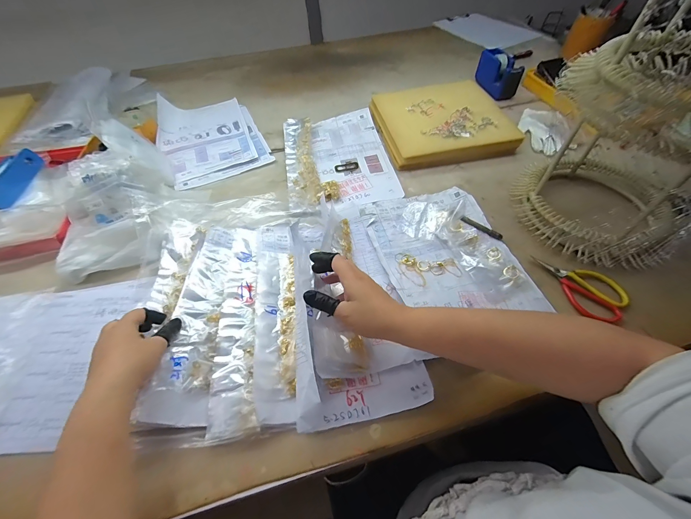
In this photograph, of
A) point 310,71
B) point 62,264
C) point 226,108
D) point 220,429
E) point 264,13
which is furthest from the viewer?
point 264,13

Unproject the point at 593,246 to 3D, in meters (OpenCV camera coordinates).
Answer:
(0.371, -0.019, 0.441)

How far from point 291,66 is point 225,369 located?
943 millimetres

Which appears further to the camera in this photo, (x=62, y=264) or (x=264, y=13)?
(x=264, y=13)

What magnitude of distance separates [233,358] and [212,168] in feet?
1.412

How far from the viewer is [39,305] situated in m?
0.439

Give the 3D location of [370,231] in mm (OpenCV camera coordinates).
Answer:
(41, -47, 495)

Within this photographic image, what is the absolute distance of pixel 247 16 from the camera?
1602mm

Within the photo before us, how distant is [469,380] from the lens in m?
0.340

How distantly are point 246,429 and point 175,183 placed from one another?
498mm

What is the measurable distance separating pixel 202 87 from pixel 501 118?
814mm

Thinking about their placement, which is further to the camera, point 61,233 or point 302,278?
point 61,233

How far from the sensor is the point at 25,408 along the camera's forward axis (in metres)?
0.358

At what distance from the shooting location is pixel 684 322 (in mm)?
401

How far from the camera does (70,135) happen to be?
688mm

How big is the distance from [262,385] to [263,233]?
0.787ft

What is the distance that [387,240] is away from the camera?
488 mm

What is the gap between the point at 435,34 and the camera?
39.54 inches

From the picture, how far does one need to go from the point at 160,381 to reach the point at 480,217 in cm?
52.7

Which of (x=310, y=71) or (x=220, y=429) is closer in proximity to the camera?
(x=220, y=429)

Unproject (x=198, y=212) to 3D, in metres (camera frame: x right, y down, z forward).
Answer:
(-0.260, -0.082, 0.522)

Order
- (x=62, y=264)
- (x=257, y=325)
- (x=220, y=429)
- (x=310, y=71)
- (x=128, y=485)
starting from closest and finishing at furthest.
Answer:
1. (x=128, y=485)
2. (x=220, y=429)
3. (x=257, y=325)
4. (x=62, y=264)
5. (x=310, y=71)

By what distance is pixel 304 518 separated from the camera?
0.976 m
